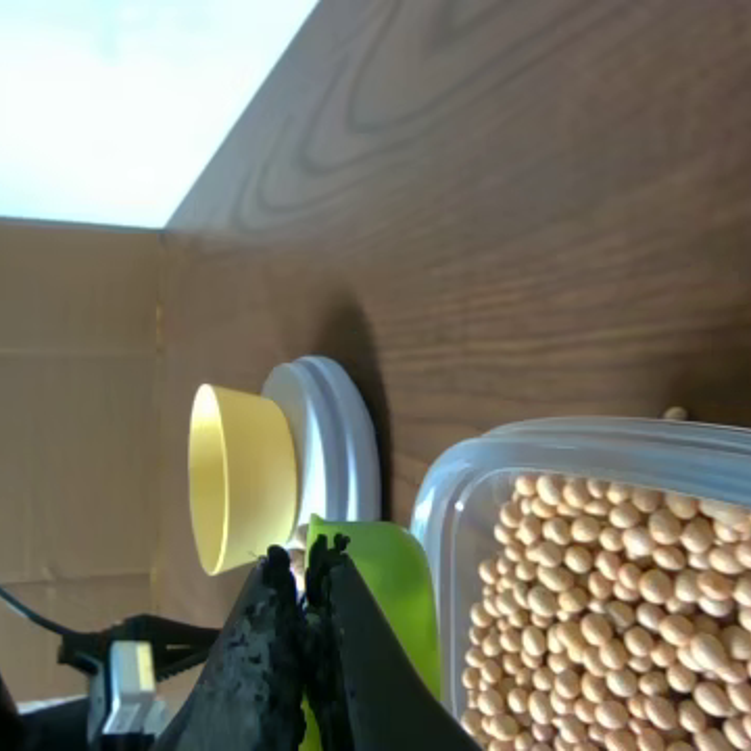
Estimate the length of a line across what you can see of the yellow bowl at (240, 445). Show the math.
Real span: about 10.1 cm
Opposite edges: (243, 393), (243, 564)
Apparent span = 564 - 393 = 171 px
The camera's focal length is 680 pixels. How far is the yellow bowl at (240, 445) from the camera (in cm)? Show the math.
Depth = focal length * real span / apparent span = 680 * 10.1 / 171 = 40.2 cm
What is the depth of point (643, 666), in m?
0.156
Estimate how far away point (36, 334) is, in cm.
111.6
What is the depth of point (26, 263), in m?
1.112
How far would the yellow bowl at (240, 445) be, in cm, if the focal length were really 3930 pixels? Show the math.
Depth = focal length * real span / apparent span = 3930 * 10.1 / 171 = 232.1 cm
